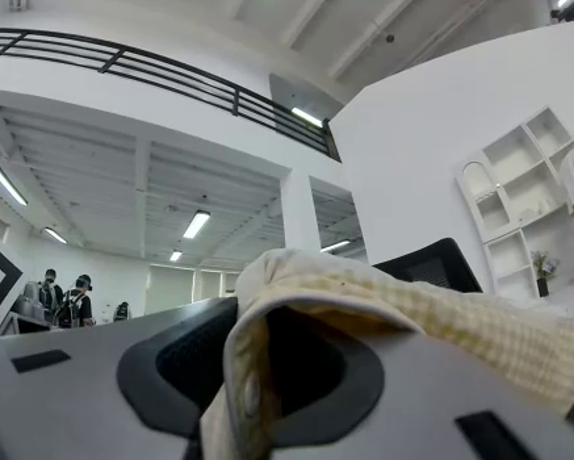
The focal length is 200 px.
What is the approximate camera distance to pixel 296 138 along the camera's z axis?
100.75 inches

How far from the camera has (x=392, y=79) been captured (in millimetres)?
2041

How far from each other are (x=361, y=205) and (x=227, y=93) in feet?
7.061

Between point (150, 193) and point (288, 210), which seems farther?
point (150, 193)

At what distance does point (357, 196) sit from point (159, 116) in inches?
89.52

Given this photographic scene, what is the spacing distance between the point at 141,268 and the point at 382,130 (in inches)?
249.68

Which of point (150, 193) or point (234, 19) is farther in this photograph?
point (234, 19)

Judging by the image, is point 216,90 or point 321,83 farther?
point 321,83

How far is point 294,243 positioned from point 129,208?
278.9 cm

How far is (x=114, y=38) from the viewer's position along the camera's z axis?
1.281 metres

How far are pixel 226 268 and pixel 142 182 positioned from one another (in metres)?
4.829

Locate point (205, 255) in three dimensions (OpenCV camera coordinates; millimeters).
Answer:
(-2267, 768, 5318)

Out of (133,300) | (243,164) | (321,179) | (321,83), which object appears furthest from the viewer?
(133,300)

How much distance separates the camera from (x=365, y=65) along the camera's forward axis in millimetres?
3935

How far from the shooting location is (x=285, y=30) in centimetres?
308.4

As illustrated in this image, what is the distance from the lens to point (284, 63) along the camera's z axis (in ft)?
10.019

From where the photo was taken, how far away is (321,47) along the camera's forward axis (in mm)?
3538

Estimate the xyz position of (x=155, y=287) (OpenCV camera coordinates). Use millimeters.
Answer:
(-3686, 1764, 4940)

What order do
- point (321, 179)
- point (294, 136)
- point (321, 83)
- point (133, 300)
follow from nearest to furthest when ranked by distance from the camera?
point (321, 179) → point (294, 136) → point (321, 83) → point (133, 300)

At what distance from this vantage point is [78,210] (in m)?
2.448

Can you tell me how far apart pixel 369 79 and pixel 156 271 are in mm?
8095

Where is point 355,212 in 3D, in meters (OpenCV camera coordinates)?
(1.268, -0.308, 3.644)

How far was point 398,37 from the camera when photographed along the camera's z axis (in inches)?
126.12
